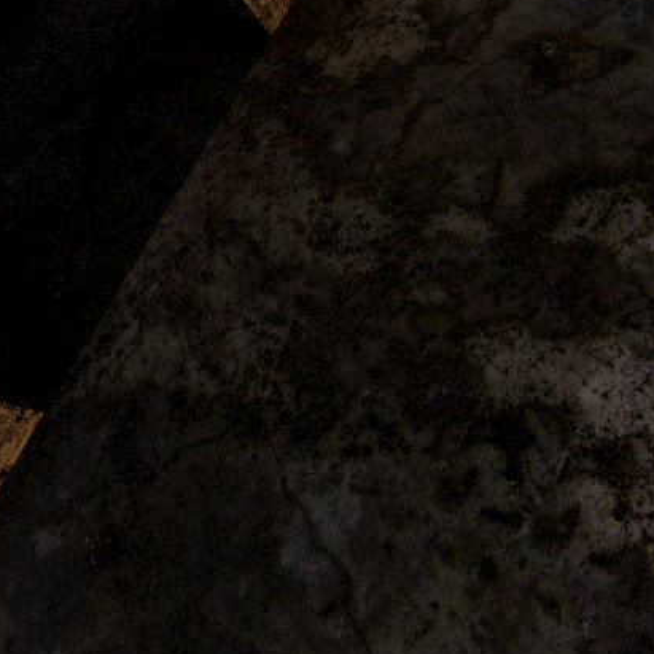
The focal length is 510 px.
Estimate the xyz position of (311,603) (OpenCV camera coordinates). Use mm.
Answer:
(-49, 770, 1583)

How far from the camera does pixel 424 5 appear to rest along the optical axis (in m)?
2.23

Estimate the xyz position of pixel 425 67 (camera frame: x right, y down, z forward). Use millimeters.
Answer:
(428, -1134, 2081)

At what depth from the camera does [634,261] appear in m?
1.42

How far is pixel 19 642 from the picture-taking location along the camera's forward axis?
2.11m

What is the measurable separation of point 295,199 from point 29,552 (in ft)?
6.13

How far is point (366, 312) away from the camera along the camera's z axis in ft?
5.95

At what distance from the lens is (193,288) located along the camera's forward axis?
2.34 meters

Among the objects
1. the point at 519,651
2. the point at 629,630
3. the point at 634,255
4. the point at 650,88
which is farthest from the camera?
the point at 650,88

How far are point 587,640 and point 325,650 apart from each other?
0.67 m

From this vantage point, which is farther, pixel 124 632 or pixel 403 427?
pixel 124 632

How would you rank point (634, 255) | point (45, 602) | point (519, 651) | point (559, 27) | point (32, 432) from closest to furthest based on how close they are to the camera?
point (519, 651)
point (634, 255)
point (559, 27)
point (45, 602)
point (32, 432)

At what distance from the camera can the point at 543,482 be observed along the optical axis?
4.51 ft

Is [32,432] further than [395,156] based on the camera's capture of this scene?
Yes

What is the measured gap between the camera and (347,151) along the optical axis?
84.4 inches

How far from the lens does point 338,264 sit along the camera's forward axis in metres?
1.95

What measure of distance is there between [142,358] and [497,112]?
6.00ft

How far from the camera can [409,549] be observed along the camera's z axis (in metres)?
1.49

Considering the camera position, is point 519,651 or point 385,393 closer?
point 519,651

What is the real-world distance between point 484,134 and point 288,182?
2.91 feet

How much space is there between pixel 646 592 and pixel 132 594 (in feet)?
5.19

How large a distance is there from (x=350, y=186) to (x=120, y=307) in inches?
53.2

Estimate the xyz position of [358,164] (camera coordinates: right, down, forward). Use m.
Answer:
(0.13, -0.70, 2.08)
